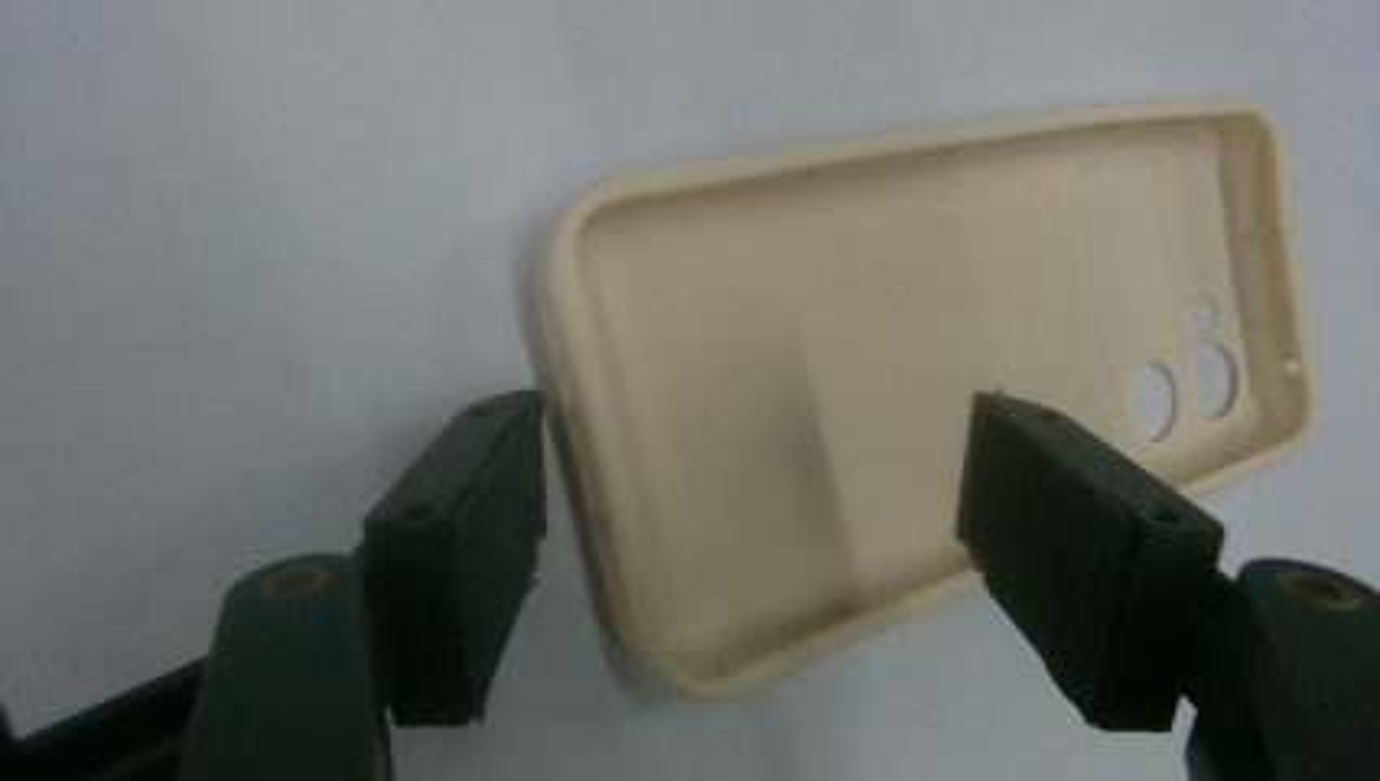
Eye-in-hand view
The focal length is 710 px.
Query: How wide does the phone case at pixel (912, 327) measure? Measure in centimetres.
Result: 8.9 centimetres.
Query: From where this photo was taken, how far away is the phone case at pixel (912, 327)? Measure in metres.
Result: 0.140 metres.
